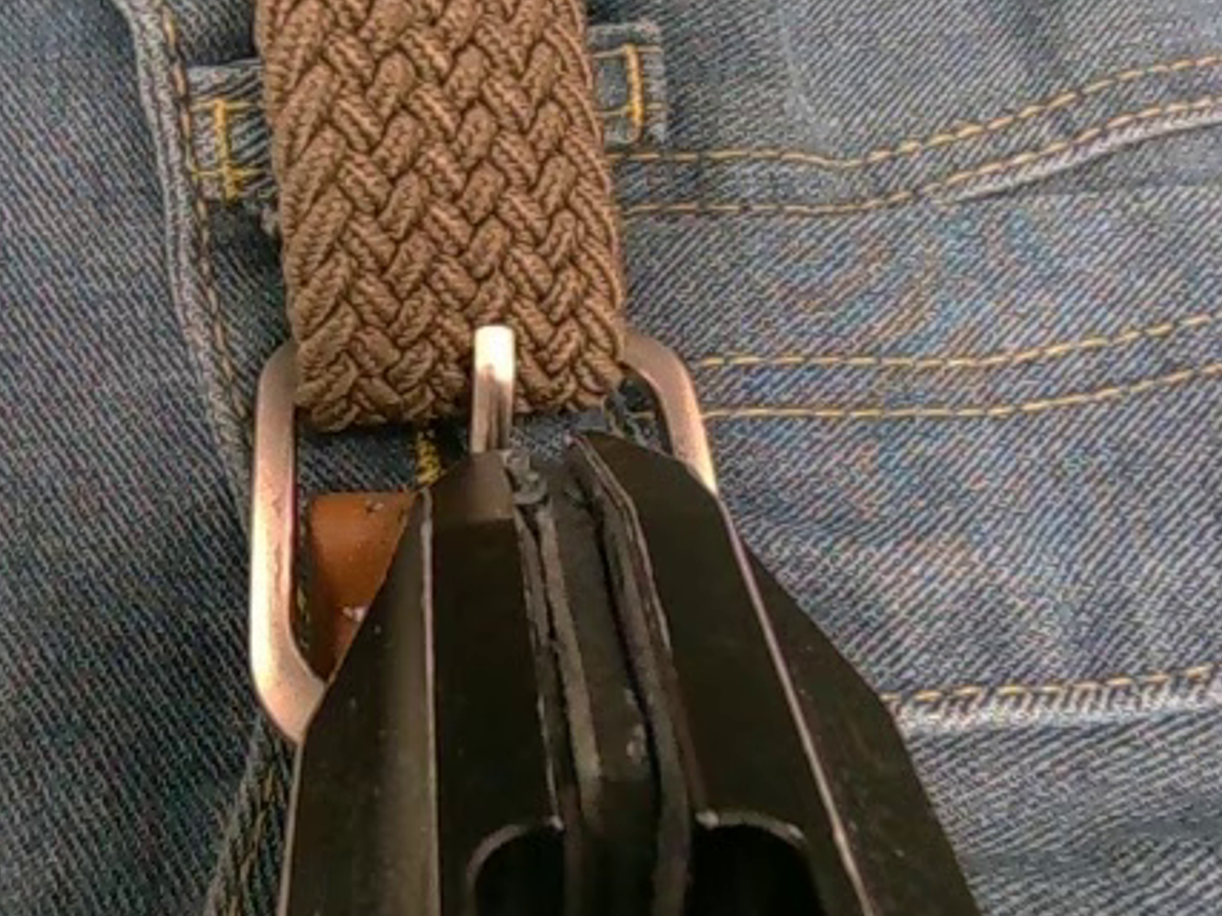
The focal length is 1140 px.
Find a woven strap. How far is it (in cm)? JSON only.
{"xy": [445, 181], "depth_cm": 10.0}
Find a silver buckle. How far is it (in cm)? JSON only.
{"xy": [284, 679], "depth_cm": 9.5}
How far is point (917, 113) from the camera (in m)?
0.146
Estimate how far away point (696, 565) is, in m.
0.071
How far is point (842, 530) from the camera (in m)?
0.120
